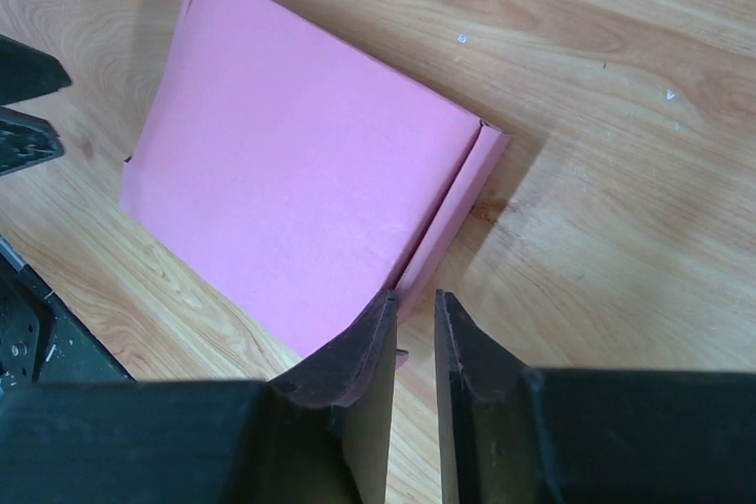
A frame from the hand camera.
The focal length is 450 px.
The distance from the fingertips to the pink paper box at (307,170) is 53 millimeters.
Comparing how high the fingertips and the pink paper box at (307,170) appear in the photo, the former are lower.
